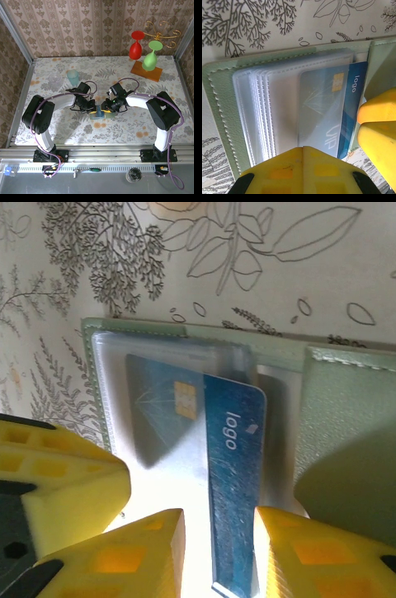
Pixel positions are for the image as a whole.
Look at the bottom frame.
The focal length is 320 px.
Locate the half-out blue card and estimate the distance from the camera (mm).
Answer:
(234, 466), 93 mm

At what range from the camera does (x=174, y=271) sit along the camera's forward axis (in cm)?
10.1

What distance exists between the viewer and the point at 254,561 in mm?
102

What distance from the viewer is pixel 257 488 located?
9.1 centimetres

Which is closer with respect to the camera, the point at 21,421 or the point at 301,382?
the point at 301,382

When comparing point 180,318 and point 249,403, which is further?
point 180,318

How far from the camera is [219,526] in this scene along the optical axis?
10.7cm

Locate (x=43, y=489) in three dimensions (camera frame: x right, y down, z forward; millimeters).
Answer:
(-44, 26, 94)

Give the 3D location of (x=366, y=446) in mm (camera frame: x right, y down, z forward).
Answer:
(38, 10, 70)

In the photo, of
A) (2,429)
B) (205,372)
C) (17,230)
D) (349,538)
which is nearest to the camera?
(349,538)

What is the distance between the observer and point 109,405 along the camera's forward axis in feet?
0.46

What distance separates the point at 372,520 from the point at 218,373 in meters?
0.05

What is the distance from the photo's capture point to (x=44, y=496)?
92 mm

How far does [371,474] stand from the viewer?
71 millimetres

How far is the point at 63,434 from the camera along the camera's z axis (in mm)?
129

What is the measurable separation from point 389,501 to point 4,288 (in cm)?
22.9

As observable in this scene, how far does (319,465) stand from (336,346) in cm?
3.0

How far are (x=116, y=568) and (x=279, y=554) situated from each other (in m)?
0.03
